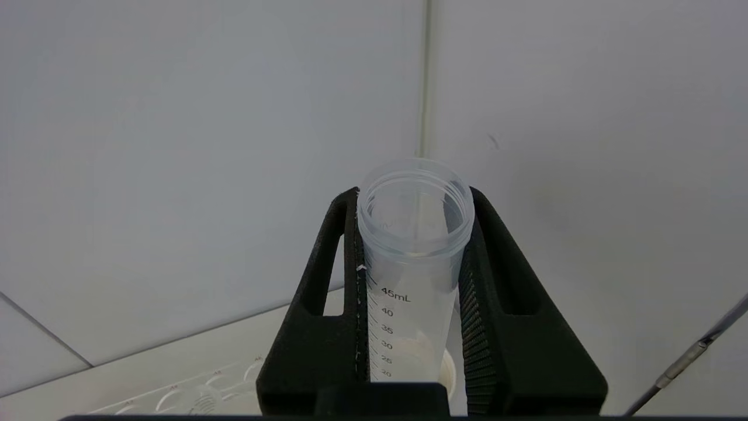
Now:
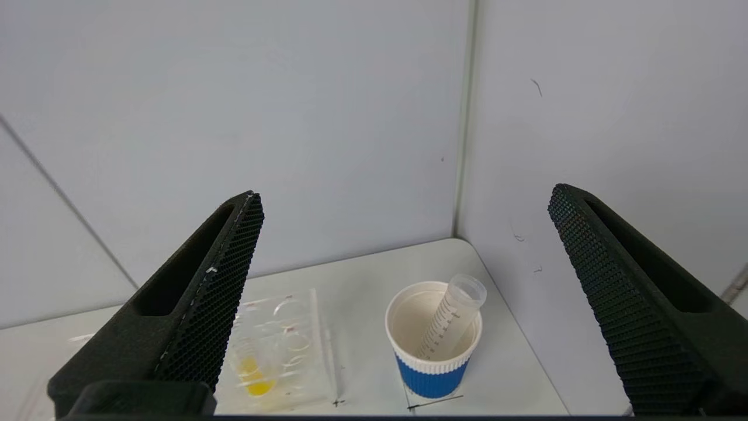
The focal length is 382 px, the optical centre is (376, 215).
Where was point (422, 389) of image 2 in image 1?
out of view
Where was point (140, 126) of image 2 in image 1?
[73, 198]
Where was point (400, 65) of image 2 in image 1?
[354, 114]
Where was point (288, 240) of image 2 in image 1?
[249, 288]
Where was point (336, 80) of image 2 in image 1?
[290, 134]
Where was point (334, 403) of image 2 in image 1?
out of view
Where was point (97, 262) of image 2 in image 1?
[31, 339]
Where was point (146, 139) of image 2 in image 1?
[82, 210]
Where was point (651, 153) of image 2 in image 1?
[607, 230]
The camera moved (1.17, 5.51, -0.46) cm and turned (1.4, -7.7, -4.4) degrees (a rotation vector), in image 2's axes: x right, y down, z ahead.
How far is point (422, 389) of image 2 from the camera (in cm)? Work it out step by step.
Match in image 1: out of view, so can't triangulate
Estimated depth: about 32.7 cm
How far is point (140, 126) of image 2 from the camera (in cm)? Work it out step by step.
Match in image 1: (73, 198)
Lens distortion: small
With the camera's turn undone = (73, 198) rotated by (-1.4, 7.7, 4.4) degrees = (151, 189)
Disparity in y = 189 - 126 = 63 px
Pixels from centre = 189 - 215 = -26 px
Depth = (focal length * move down - pixels from centre * move ahead) / disparity = (382 * 5.51 - (-26) * (-0.46)) / 63 = (2104.82 - 11.96) / 63 = 2092.86 / 63 = 33.2 cm
